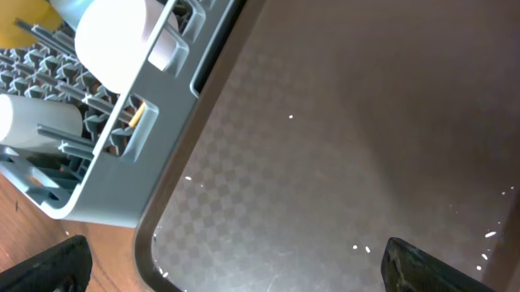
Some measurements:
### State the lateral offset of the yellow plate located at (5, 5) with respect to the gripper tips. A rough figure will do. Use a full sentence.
Measured left/right from the fingertips, the yellow plate located at (5, 5) sits 29 cm left.

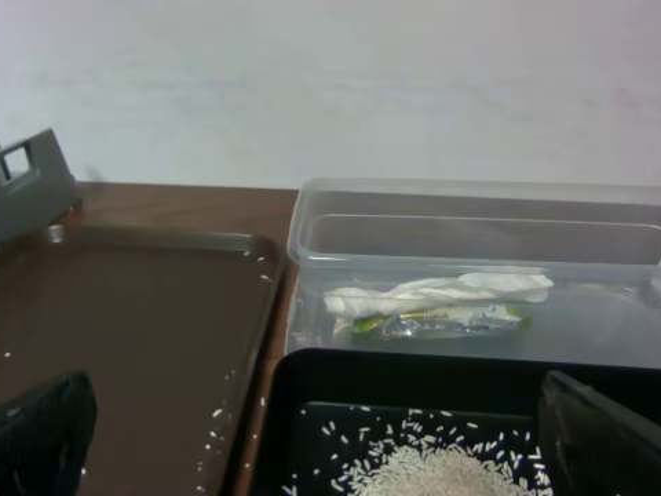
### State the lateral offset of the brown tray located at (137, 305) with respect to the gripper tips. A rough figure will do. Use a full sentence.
Measured left/right from the fingertips, the brown tray located at (137, 305) sits 15 cm left.

